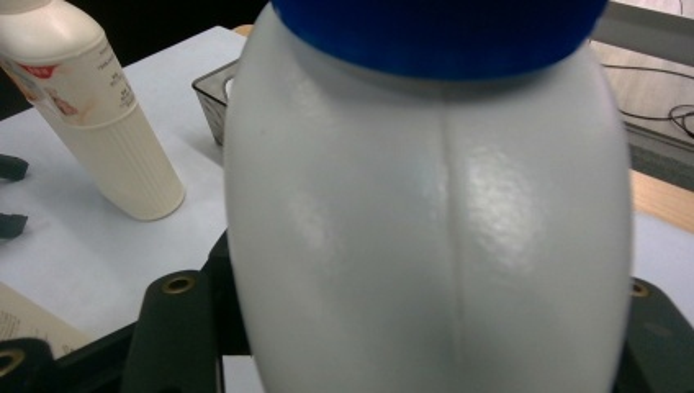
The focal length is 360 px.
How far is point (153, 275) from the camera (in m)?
0.30
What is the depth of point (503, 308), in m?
0.06
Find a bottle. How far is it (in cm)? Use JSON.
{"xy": [59, 61], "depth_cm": 22.0}
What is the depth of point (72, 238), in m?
0.33
